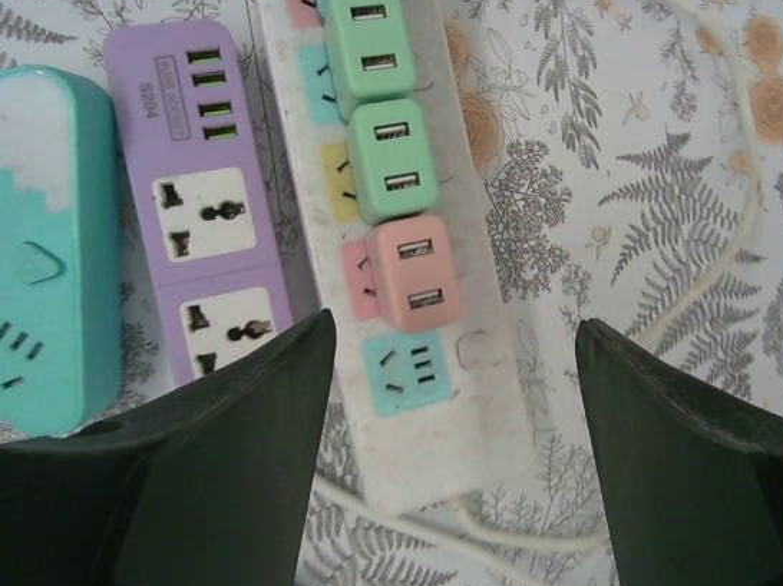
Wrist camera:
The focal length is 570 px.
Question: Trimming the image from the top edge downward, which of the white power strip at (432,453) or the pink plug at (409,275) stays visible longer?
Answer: The white power strip.

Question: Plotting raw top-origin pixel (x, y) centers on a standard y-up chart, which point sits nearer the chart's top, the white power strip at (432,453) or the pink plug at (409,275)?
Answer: The white power strip.

